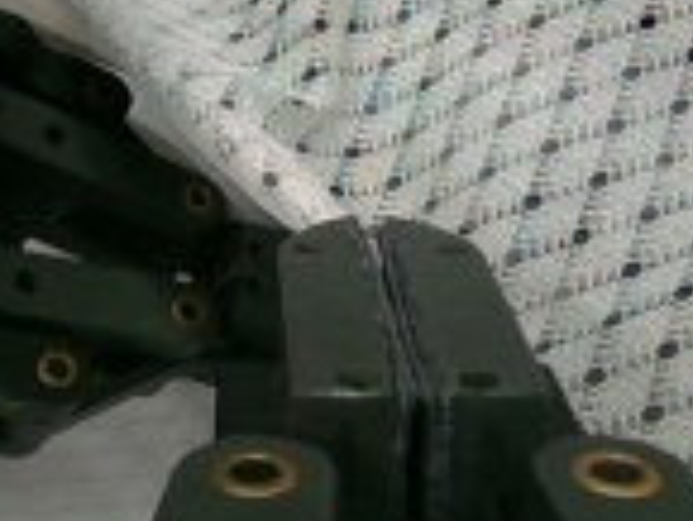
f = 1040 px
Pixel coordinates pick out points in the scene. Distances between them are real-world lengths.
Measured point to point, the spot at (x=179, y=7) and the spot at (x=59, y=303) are 7.2 cm apart.
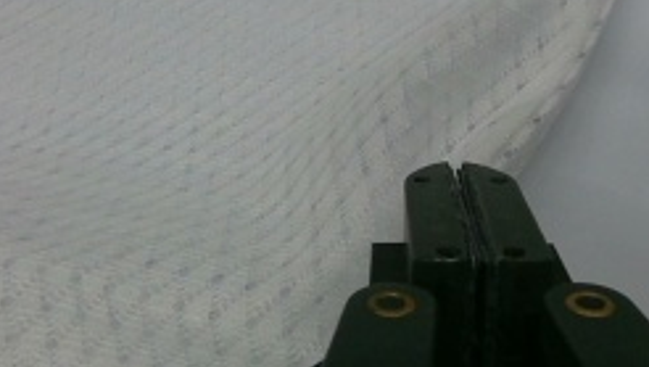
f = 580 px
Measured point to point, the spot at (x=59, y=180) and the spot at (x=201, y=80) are 4.2 cm apart.
